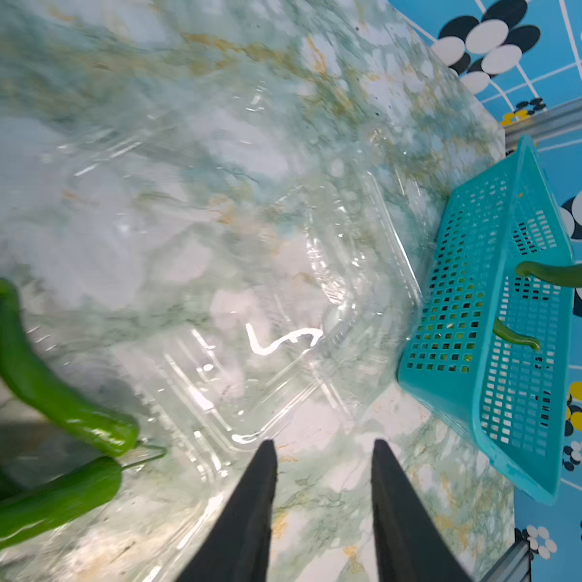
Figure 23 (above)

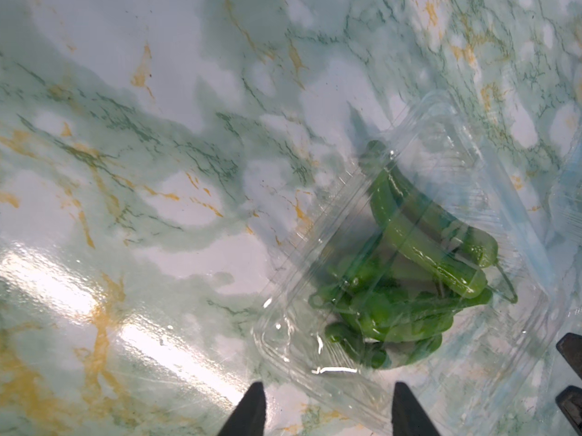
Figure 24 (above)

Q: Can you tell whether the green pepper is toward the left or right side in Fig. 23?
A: Left.
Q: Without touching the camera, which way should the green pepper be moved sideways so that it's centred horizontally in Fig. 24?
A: Left.
